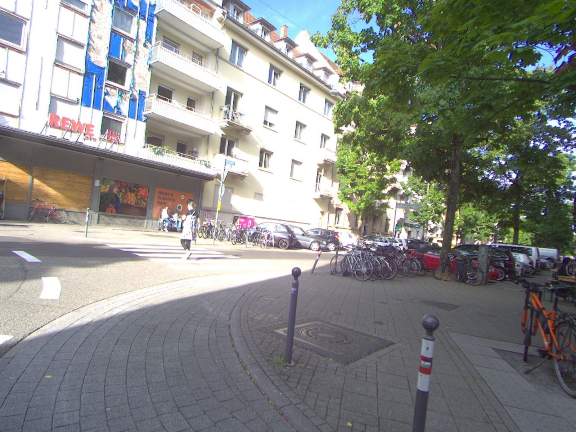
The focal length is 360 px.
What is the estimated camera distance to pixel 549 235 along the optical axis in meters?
69.0

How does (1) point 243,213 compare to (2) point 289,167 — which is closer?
(1) point 243,213

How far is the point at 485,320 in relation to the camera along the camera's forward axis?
675cm

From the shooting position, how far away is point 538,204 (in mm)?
29836

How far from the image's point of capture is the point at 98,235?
14.4 meters

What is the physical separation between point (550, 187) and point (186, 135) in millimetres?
30582

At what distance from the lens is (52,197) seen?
1674cm

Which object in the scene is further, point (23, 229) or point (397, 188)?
point (397, 188)

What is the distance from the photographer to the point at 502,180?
1165 inches

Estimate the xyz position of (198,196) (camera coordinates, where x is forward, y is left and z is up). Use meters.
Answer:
(23.23, 5.90, 1.23)

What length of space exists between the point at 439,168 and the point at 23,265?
16114mm

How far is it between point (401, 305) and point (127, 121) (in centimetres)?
1776

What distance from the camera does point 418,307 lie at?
24.0 ft

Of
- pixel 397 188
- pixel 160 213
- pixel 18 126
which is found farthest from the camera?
pixel 397 188

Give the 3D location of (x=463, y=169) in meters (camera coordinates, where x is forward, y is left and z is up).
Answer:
(15.83, -7.68, 1.98)

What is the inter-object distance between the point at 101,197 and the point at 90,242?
7.43 meters

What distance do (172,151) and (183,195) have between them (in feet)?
10.0

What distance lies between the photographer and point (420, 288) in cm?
1063

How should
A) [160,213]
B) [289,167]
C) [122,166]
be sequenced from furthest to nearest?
[289,167] → [160,213] → [122,166]

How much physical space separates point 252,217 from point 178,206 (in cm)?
631

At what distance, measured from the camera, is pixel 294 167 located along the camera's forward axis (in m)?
31.4

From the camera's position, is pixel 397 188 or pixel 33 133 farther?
pixel 397 188

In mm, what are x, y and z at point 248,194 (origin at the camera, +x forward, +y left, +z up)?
(27003, 2997, 1529)
